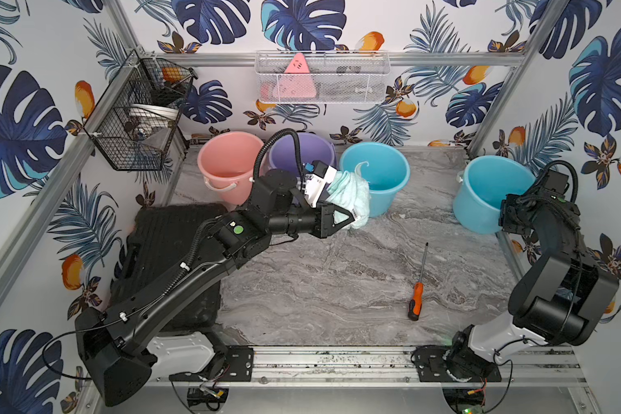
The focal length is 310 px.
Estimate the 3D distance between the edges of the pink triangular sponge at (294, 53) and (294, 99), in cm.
13.3
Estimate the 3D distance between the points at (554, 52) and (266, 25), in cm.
81.8
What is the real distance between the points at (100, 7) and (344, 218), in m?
0.847
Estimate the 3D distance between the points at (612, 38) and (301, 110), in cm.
84.2
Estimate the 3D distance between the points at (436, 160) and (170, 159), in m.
1.051
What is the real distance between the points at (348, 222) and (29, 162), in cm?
64.0
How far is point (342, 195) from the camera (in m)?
0.620
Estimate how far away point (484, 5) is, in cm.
82.9
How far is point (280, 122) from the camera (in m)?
1.191
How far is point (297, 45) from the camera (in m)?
0.934
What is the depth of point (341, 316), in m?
0.836
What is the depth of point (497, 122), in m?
1.121
